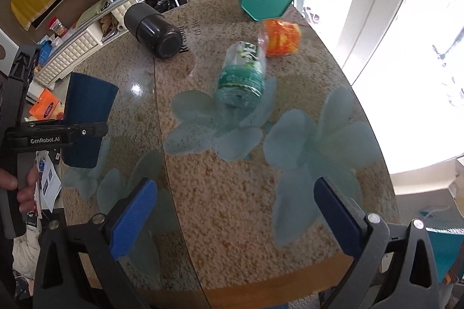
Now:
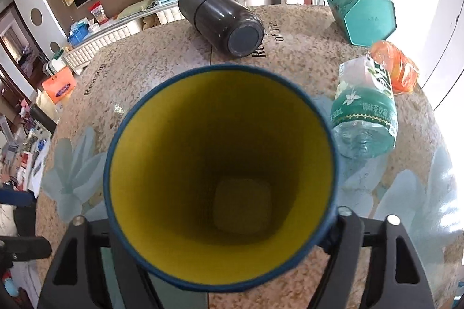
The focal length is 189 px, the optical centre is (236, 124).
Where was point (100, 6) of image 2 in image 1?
[57, 20]
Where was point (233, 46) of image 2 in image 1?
[162, 53]
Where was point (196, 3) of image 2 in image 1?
[136, 23]
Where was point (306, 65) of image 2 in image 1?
[215, 50]
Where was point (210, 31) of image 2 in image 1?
[147, 45]
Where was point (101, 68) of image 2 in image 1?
hidden
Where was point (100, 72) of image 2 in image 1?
hidden
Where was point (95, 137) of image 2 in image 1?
hidden
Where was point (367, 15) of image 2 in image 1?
out of view
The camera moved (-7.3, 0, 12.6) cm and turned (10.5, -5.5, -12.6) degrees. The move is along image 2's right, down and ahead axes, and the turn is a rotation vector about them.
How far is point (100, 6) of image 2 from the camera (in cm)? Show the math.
In image 1: (57, 20)
Lens distortion: too large to triangulate
Depth by eye: about 132.7 cm
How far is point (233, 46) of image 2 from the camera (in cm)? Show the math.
In image 1: (162, 53)
Lens distortion: too large to triangulate
Depth by eye: about 21.2 cm
